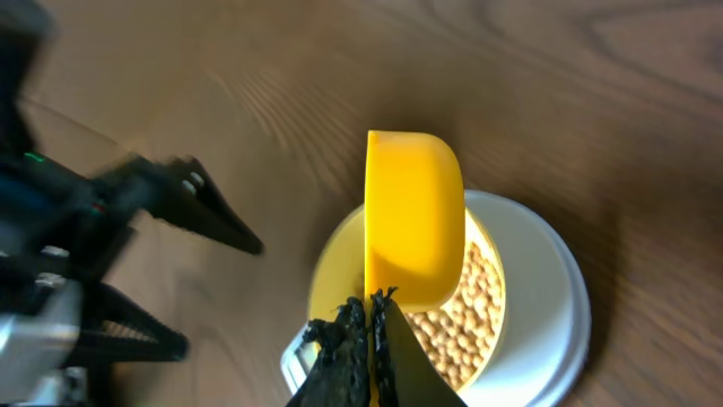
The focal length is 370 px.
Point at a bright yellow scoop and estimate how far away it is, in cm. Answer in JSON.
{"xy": [415, 190], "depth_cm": 11.8}
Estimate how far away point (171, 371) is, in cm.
41.3
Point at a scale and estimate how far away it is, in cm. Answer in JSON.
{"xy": [531, 373], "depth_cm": 18.6}
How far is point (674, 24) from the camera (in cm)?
25.2
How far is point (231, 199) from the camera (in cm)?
48.6
